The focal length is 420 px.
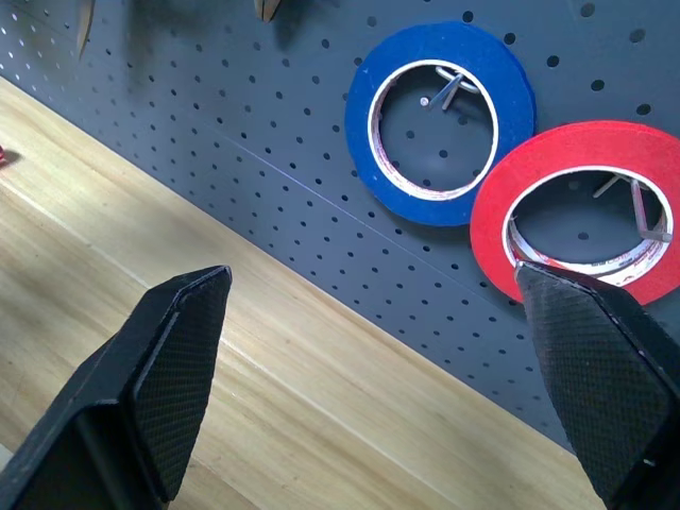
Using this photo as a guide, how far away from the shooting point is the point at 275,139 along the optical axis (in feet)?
1.029

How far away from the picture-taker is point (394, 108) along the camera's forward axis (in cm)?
24.0

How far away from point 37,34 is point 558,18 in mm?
463

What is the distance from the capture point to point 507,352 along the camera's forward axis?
1.072 ft

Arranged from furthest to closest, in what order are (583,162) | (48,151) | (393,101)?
(48,151) > (393,101) > (583,162)

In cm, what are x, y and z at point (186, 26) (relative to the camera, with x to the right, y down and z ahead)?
(-10.9, -16.6, 30.2)

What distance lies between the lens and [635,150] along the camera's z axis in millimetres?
170

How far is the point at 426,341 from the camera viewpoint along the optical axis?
1.204ft

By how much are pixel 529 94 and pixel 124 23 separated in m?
0.314

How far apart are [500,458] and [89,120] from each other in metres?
0.516

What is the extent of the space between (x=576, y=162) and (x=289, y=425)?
25.6 cm

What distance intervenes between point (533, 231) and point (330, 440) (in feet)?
0.680

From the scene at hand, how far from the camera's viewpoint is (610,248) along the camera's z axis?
21.5 centimetres

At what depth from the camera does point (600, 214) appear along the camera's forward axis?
0.209m

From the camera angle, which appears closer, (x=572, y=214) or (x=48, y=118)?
(x=572, y=214)

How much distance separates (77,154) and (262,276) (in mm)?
245

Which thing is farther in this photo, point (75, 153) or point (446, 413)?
point (75, 153)

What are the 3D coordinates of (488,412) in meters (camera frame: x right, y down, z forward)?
(0.131, 0.136, 0.357)

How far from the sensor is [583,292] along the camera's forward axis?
0.076 meters

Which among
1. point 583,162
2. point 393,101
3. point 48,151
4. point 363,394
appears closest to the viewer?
point 583,162

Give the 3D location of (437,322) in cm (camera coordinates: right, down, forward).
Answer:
(8.4, 5.6, 34.6)

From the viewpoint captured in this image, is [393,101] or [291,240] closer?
[393,101]

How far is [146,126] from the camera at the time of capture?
15.96 inches
